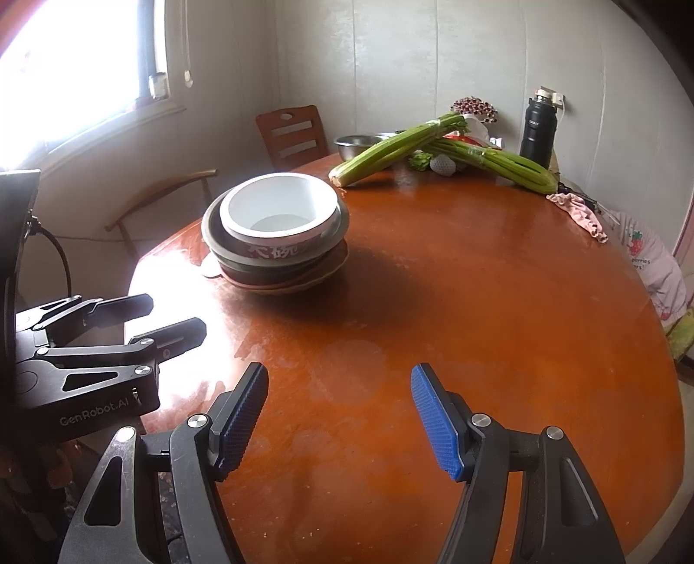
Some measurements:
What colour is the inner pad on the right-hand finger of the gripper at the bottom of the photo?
The pad is blue.
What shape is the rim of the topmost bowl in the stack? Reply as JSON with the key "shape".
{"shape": "round"}
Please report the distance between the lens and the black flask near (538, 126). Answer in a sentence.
The distance between the lens and the black flask near (538, 126) is 47.2 centimetres.
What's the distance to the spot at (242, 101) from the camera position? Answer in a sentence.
From the lens, the spot at (242, 101) is about 100.3 centimetres away.
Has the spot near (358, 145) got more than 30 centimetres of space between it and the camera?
yes
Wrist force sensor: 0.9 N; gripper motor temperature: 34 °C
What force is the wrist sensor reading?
The wrist force sensor reads 0.9 N.
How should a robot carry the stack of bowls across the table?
Keep it level and move slowly.
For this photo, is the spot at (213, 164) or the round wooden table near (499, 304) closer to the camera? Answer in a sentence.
When the spot at (213, 164) and the round wooden table near (499, 304) are compared by distance to the camera, the closer is the round wooden table near (499, 304).
